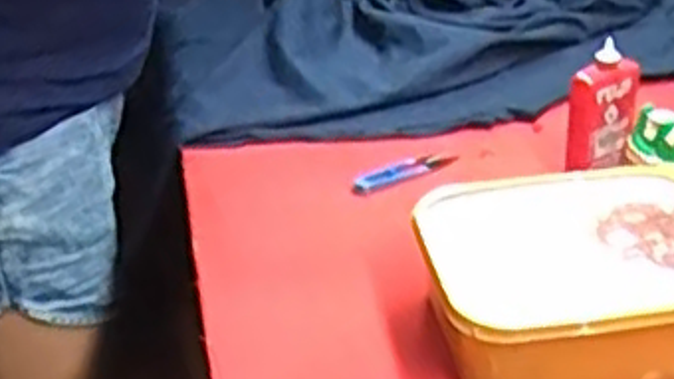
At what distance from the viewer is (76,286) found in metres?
1.06

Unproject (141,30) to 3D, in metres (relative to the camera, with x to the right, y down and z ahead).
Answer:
(-0.190, -0.155, 1.087)

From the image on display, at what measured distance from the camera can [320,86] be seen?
1.07 metres

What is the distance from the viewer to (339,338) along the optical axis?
744mm

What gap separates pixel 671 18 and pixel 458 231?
0.60 meters

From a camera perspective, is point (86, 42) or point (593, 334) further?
point (86, 42)

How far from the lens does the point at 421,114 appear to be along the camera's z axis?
3.535ft

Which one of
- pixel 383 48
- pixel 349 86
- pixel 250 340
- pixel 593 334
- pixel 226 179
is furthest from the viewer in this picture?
pixel 383 48

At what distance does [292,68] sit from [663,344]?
54.0cm

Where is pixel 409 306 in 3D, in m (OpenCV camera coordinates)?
(0.050, 0.081, 0.772)

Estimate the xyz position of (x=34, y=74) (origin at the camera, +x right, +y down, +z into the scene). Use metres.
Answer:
(-0.272, -0.103, 1.002)

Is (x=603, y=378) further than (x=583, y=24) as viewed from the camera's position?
No

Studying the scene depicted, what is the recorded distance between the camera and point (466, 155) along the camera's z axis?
972mm

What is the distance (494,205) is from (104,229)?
1.518 feet

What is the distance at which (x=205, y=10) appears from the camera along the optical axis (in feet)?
4.38

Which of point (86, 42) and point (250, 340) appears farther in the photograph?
point (86, 42)

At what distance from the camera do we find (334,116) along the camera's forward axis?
1046mm

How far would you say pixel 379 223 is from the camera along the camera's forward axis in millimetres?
876

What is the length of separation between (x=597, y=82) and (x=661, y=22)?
1.245 feet

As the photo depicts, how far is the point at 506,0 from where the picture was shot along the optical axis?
122.4cm

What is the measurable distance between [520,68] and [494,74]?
41 millimetres

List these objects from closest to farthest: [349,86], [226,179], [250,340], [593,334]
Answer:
[593,334], [250,340], [226,179], [349,86]

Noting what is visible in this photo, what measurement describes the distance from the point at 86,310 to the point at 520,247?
522 mm
